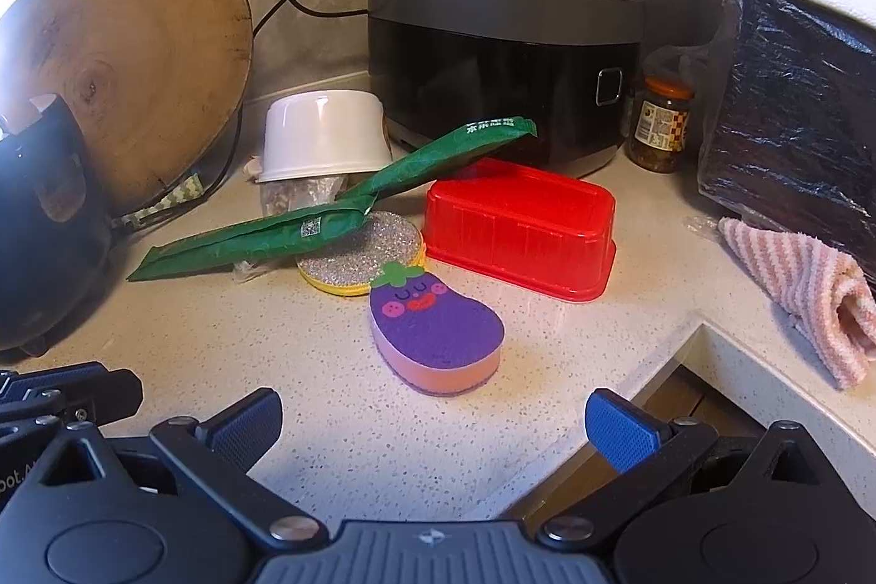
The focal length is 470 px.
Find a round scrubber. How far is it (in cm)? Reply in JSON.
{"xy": [362, 252], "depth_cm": 39.5}
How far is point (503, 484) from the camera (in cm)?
25.2
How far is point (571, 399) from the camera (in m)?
0.300
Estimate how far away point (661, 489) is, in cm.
6.5
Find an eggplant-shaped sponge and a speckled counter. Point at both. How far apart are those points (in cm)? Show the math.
Eggplant-shaped sponge: at (435, 336), depth ≈ 29.9 cm
Speckled counter: at (315, 358), depth ≈ 32.8 cm
Difference in the image plane ≈ 8.9 cm
Depth difference = 32.8 - 29.9 = 2.9 cm
Distance = √(difference in the image plane² + depth difference²) = √(8.9² + 2.9²) = 9.4 cm
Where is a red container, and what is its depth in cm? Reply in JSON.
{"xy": [521, 233], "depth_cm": 36.5}
